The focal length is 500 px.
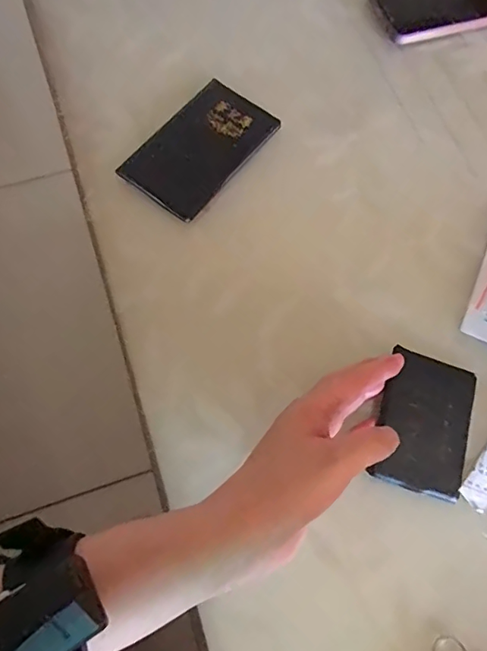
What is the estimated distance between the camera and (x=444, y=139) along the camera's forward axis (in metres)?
0.44

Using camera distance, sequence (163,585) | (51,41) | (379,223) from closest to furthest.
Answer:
(163,585)
(379,223)
(51,41)

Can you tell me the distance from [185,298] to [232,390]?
0.08m

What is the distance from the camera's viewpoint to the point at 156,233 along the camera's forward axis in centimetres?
39.3

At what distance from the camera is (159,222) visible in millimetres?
396

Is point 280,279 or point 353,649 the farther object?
point 280,279

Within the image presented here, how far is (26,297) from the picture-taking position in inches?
44.45

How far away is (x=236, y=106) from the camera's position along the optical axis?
1.435 feet

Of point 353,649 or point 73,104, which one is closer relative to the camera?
point 353,649

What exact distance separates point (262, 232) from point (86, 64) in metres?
0.23

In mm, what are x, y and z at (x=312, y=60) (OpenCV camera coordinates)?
(64, -245, 458)

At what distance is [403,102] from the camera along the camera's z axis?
1.484 ft

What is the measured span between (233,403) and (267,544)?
0.389 ft

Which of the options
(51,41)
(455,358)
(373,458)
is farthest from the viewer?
(51,41)

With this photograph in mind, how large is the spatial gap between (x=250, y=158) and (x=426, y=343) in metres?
0.21

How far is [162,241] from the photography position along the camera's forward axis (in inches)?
15.38

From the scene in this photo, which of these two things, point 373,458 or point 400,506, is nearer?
point 373,458

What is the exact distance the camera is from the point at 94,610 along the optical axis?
0.20 metres

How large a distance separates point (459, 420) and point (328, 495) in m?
0.15

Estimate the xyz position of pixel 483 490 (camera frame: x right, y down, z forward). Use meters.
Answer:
(0.166, 0.114, 0.344)

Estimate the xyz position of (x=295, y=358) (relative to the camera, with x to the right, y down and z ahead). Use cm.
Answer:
(3.8, 2.4, 36.3)

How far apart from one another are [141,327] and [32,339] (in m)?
0.87

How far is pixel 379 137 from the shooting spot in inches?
17.21
